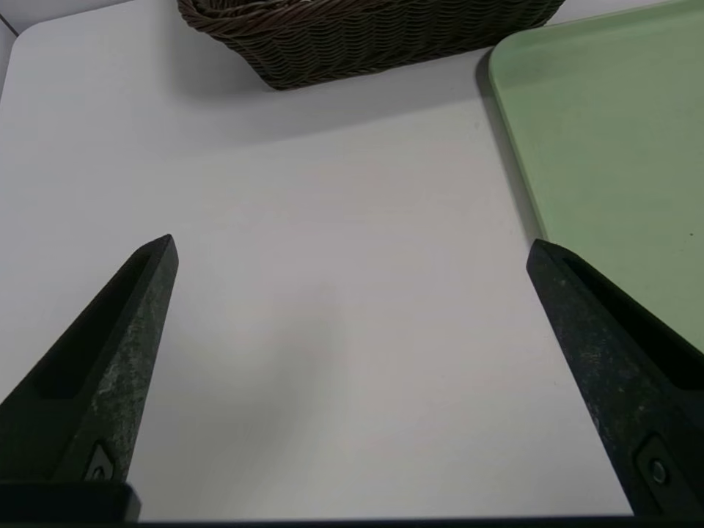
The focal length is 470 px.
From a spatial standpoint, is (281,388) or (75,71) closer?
(281,388)

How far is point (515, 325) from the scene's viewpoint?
0.294 metres

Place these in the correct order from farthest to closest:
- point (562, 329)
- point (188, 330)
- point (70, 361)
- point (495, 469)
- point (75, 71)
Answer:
point (75, 71) > point (188, 330) > point (495, 469) > point (562, 329) > point (70, 361)

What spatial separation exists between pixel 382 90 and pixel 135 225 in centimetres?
22.2

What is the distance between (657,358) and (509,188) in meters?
0.259

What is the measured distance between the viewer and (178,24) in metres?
0.442

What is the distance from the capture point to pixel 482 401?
278mm

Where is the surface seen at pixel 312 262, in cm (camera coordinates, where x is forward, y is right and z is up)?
(32.5, -2.8, 0.1)

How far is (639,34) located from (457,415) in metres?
0.321

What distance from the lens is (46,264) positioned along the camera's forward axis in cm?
34.7

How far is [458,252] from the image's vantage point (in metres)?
0.317

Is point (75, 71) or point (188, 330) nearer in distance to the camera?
point (188, 330)

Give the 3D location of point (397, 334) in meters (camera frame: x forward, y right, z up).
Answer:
(0.299, 0.028, -0.044)

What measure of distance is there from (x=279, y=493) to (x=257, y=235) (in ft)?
0.558

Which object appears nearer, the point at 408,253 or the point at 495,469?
the point at 495,469

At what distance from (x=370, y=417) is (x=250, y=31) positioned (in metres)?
0.248

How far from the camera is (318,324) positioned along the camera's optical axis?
30.6 cm

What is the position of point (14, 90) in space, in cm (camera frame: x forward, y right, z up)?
(43.2, -32.7, 16.8)

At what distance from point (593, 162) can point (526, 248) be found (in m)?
0.081

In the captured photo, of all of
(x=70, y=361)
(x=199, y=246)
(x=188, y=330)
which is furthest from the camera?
(x=199, y=246)

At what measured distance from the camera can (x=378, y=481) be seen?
26.5 cm

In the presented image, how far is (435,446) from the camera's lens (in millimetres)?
270

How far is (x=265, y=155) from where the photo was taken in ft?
1.203
